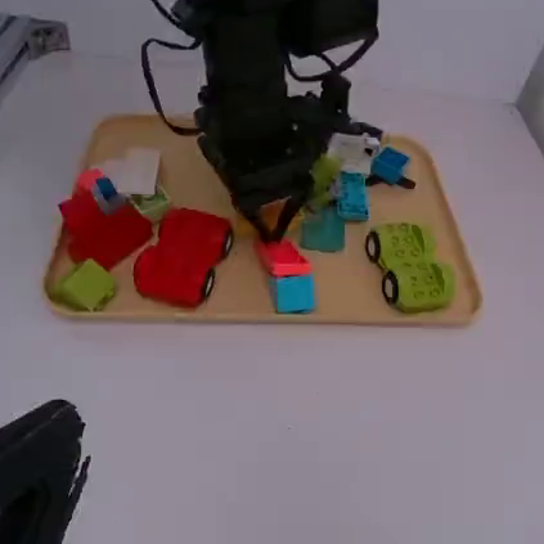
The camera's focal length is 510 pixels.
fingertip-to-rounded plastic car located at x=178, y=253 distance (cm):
34.7
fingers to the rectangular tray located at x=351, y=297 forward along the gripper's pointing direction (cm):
31.4
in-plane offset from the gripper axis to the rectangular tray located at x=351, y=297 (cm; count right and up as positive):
(2.6, -17.0)
